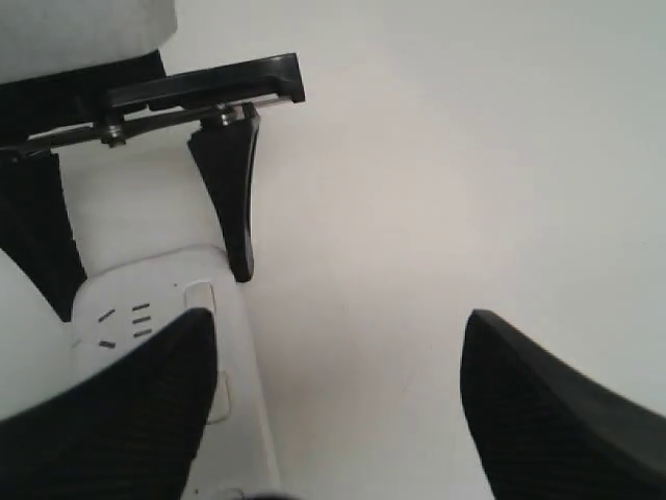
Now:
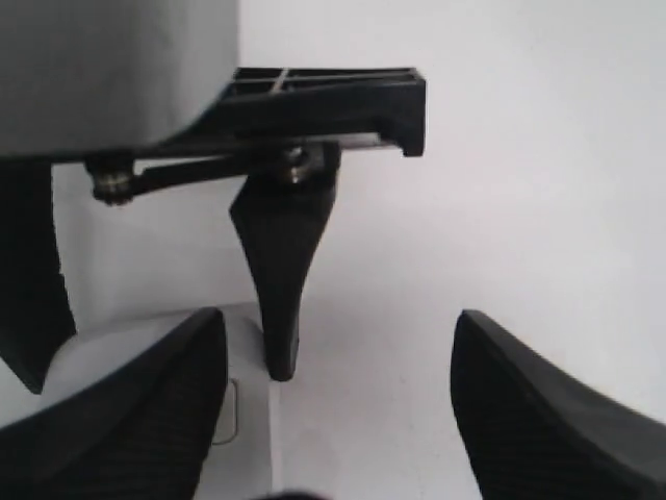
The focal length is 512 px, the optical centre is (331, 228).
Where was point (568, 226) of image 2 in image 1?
[439, 165]
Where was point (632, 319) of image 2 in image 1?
[488, 215]
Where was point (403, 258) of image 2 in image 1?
[324, 205]
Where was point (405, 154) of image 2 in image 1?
[295, 102]
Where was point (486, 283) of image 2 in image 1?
[385, 211]
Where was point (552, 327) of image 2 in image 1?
[434, 230]
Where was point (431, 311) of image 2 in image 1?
[349, 235]
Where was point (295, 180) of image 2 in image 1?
[225, 123]
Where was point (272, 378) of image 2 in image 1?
[237, 281]
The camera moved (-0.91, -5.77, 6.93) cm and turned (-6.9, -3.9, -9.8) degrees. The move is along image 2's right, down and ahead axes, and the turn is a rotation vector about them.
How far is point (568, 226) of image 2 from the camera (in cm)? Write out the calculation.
Same point in image 1: (439, 165)
Lens distortion: small
Without the rotation = (439, 165) rotated by (6.9, 3.9, 9.8) degrees = (493, 123)
Shift in y = 123 - 226 = -103 px
Pixels from centre = 123 - 228 = -105 px
Depth = (focal length * move down - pixels from centre * move ahead) / shift = (512 * (-5.77) - (-105) * 6.93) / (-103) = (-2954.24 - (-727.65)) / (-103) = -2226.59 / (-103) = 21.6 cm
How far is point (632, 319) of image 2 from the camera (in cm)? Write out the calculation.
Same point in image 1: (488, 215)
Lens distortion: small
Without the rotation = (488, 215) rotated by (6.9, 3.9, 9.8) degrees = (533, 183)
Shift in y = 183 - 319 = -136 px
Pixels from centre = 183 - 228 = -45 px
Depth = (focal length * move down - pixels from centre * move ahead) / shift = (512 * (-5.77) - (-45) * 6.93) / (-136) = (-2954.24 - (-311.85)) / (-136) = -2642.39 / (-136) = 19.4 cm
